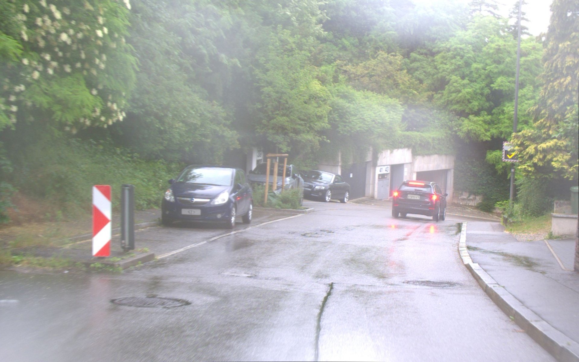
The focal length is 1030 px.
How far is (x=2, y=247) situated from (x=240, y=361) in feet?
23.8

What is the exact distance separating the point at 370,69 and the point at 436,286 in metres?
51.4

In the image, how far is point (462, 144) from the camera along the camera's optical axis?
6944 centimetres

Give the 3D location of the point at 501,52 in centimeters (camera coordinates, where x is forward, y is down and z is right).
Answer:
(6915, -829, 1428)

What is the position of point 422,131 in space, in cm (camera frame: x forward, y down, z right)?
(6496, -284, 845)

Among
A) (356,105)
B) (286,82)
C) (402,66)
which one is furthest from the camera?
(402,66)

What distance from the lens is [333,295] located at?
1259 centimetres

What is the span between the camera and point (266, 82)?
37622mm

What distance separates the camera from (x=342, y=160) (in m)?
56.0

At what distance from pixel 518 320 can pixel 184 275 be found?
524cm

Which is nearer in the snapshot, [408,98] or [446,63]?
[408,98]

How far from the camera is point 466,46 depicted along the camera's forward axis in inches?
2756

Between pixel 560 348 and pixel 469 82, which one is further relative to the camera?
pixel 469 82

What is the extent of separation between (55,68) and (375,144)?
4011cm

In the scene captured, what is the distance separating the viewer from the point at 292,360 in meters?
8.21

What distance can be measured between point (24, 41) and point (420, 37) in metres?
58.5

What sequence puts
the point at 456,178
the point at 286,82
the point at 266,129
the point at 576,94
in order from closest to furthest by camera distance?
the point at 576,94
the point at 286,82
the point at 266,129
the point at 456,178

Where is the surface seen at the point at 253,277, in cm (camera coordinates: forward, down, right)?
(1439, 139, -47)

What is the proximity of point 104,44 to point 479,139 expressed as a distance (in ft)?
182

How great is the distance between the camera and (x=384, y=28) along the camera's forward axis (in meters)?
75.9

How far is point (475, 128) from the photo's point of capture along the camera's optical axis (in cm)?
6744

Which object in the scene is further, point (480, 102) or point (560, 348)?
point (480, 102)

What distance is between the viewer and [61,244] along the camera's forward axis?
14441 mm
